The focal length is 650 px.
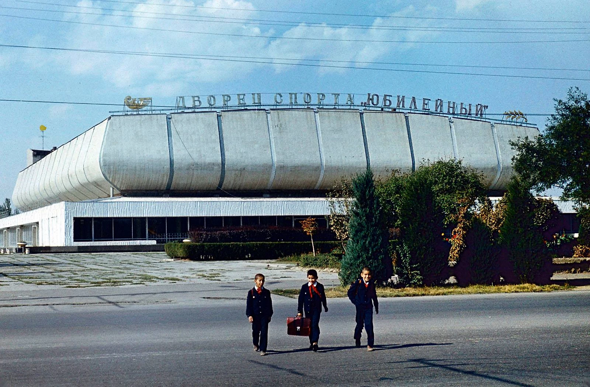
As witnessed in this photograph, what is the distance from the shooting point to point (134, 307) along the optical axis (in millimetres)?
17172

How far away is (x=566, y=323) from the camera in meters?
13.0

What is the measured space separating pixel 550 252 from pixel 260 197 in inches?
1970

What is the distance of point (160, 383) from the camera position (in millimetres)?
7934

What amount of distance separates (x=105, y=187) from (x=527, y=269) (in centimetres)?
5502

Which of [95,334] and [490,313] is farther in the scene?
[490,313]

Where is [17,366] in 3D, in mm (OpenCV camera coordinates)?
(-3804, 2373, 8898)

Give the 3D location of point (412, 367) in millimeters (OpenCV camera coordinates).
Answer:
(1621, 2397, 8969)

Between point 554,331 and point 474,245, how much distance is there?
11.4 meters

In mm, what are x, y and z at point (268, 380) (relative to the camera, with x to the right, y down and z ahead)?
(-336, 2358, 8180)

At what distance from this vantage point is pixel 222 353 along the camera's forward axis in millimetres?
10000

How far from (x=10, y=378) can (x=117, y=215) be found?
2126 inches

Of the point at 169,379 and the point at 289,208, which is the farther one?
the point at 289,208

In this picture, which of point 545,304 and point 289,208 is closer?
point 545,304

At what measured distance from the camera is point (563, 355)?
31.7 feet

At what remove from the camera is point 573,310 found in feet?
50.2

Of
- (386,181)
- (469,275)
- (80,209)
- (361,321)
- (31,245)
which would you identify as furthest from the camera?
(31,245)

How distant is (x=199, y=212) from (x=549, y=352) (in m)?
54.3

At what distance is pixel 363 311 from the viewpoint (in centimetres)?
1067

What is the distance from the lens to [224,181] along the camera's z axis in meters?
69.0

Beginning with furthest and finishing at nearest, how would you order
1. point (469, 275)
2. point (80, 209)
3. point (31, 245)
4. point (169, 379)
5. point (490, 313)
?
point (31, 245) > point (80, 209) > point (469, 275) > point (490, 313) > point (169, 379)

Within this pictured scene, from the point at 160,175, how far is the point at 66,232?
1194cm

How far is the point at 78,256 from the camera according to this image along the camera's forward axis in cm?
4875
